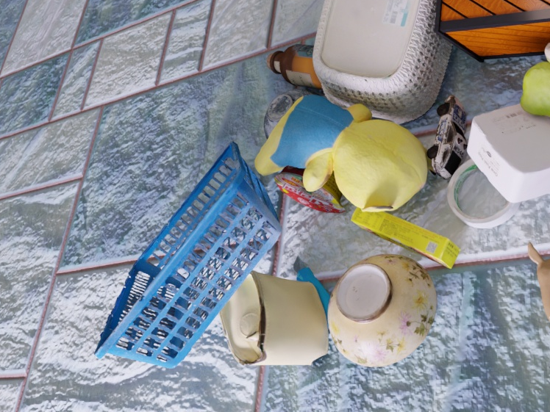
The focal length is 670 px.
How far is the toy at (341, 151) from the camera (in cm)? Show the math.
Opposite edges: (272, 129), (425, 182)
True size ≈ 20.9 cm
Size in pixels = sqrt((425 - 272)^2 + (182 - 129)^2) = 162 px
Depth = focal length * true size / size in pixels = 670 * 20.9 / 162 = 86.4 cm
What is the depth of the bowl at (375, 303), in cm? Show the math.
Opposite edges: (381, 254), (381, 367)
True size ≈ 13.7 cm
Size in pixels = 367 - 254 = 113 px
Depth = focal length * true size / size in pixels = 670 * 13.7 / 113 = 81.2 cm
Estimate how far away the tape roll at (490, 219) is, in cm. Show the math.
Opposite edges: (456, 169), (509, 219)
True size ≈ 9.1 cm
Size in pixels = sqrt((509 - 456)^2 + (219 - 169)^2) = 73 px
Depth = focal length * true size / size in pixels = 670 * 9.1 / 73 = 83.5 cm
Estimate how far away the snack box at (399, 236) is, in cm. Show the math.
Opposite edges: (354, 211), (457, 257)
True size ≈ 14.4 cm
Size in pixels = sqrt((457 - 354)^2 + (257 - 211)^2) = 113 px
Depth = focal length * true size / size in pixels = 670 * 14.4 / 113 = 85.4 cm
